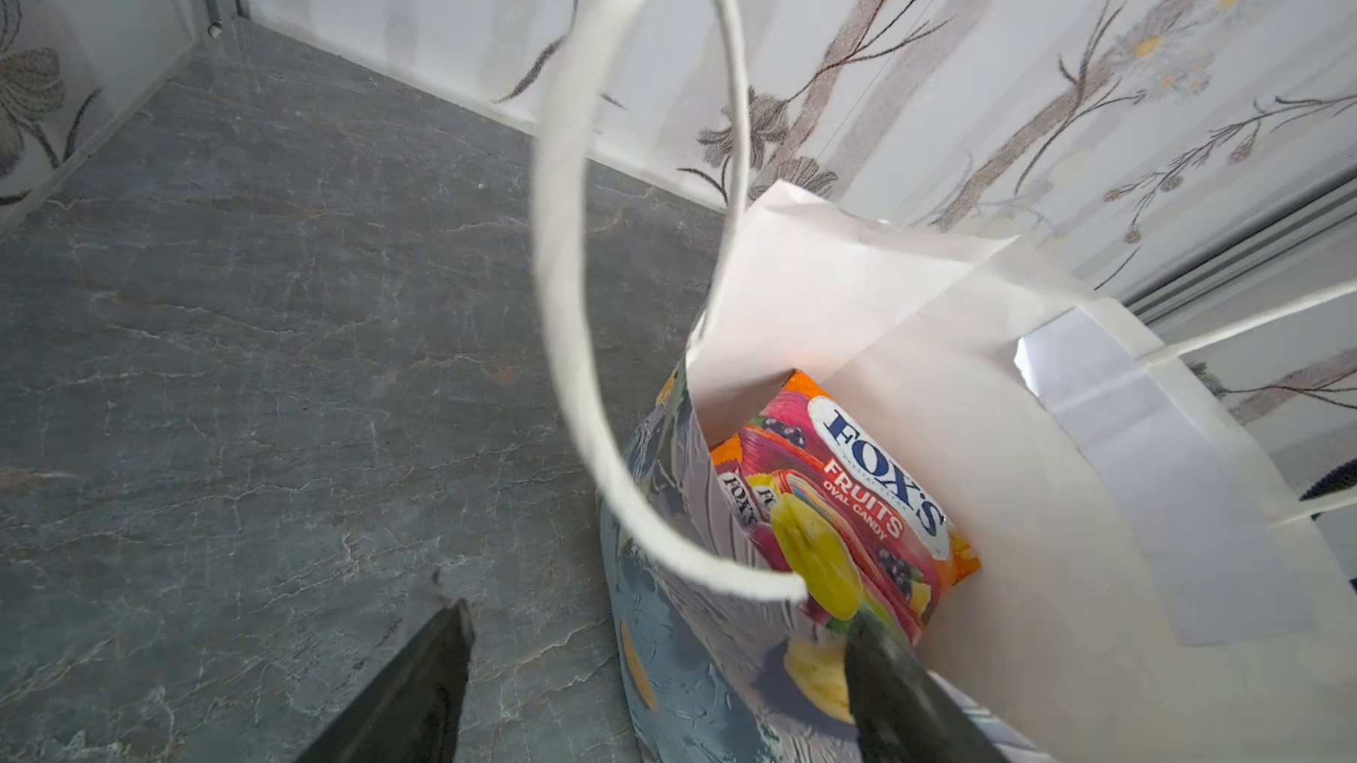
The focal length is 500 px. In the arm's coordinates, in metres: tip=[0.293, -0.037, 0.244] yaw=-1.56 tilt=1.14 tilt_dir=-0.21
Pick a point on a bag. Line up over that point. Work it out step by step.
Bag: at (1153, 624)
Spot straight below the gripper: (465, 703)
Error right in the picture: about 0.224 m
Error up in the picture: about 0.016 m
Picture right, in the arm's axes = (cos(yaw), sin(yaw)) = (cos(-1.56), sin(-1.56)) = (0.011, -1.000)
Picture up, in the arm's axes = (-sin(yaw), cos(yaw)) = (1.000, 0.011)
Move = error right * picture right + error up * picture up = 0.224 * (0.011, -1.000) + 0.016 * (1.000, 0.011) = (0.018, -0.224) m
New position = tip + move = (0.293, -0.037) + (0.018, -0.224) = (0.311, -0.261) m
Distance to move = sqrt(0.018^2 + (-0.224)^2) = 0.225 m
Lined up already (within 0.02 m)? 0.225 >= 0.02, so no
